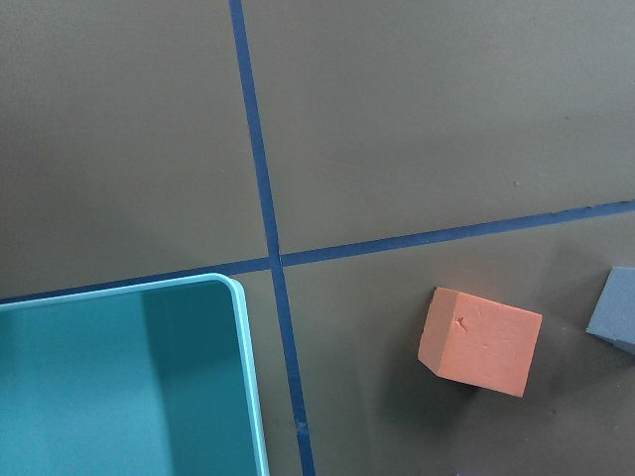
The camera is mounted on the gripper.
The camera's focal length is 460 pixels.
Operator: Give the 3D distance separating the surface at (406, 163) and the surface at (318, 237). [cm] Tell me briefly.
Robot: Somewhere around 9.5 cm.
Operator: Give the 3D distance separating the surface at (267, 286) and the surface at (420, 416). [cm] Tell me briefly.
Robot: Somewhere around 16.5 cm.
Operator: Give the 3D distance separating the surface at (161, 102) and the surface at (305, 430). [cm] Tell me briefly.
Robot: Somewhere around 28.9 cm.
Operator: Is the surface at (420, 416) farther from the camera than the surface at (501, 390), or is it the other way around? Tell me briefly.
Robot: The farther one is the surface at (420, 416).
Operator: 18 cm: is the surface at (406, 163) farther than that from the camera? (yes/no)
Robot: yes
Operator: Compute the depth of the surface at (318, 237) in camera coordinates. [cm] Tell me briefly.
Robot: Roughly 37.6 cm from the viewpoint.
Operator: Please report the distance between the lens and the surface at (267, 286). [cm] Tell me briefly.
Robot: I'd say 37.3 cm.
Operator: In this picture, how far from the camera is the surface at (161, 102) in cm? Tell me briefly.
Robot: About 37.1 cm.
